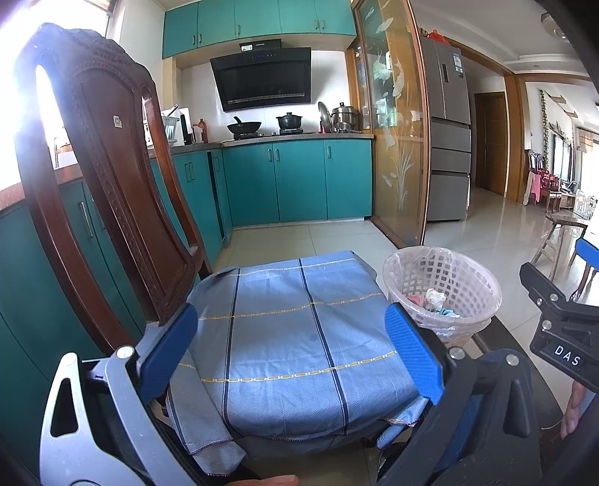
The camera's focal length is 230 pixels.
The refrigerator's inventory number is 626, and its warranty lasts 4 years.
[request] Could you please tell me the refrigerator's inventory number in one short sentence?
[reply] The refrigerator's inventory number is 626.
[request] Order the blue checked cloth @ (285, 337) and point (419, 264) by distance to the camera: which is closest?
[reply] blue checked cloth @ (285, 337)
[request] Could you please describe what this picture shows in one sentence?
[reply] A gripper with blue pads is in front of a wooden chair with a blue cloth over its seat, with a lattice basket beside it and a kitchen with teal cabinets behind.
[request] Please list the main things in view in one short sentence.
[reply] I can see a wooden chair, a blue cloth, a lattice basket, teal cabinets, a range hood, pots, a refrigerator and a gripper.
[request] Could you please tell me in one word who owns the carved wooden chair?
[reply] Unknown
